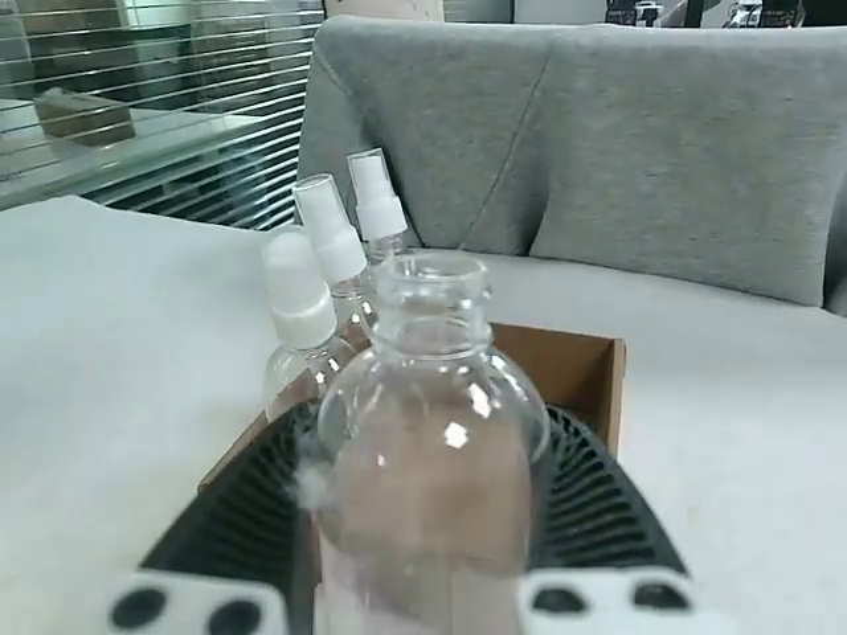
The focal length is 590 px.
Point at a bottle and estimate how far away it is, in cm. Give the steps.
Pixel: (433, 426)
Edges: (321, 440), (543, 449)
Size in pixels = √((543 − 321)² + (449 − 440)²) = 222 px
Actual size ≈ 3.9 cm
Depth = focal length × actual size / size in pixels = 590 × 3.9 / 222 = 10.4 cm
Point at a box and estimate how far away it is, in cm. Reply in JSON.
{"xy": [575, 369], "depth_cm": 35.2}
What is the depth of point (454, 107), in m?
0.492
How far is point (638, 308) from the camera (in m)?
0.470
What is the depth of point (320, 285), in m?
0.243
